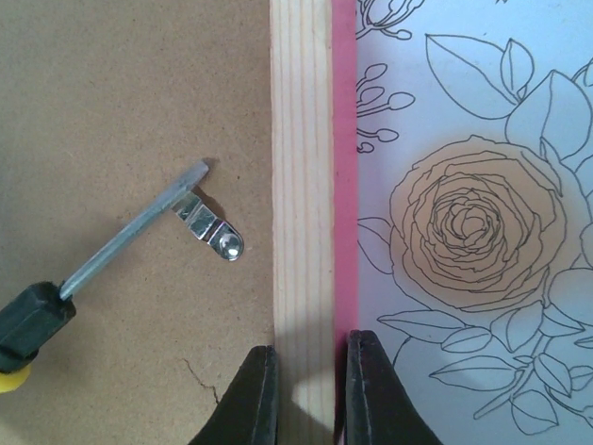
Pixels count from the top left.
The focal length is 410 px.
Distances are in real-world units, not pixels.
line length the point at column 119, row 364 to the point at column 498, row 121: 11.7 centimeters
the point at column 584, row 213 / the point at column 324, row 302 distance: 5.6 centimeters
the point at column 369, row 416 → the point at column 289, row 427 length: 3.2 centimeters
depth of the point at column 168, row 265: 10.7 centimeters
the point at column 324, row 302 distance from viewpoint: 8.4 centimeters
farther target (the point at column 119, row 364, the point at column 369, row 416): the point at column 119, row 364
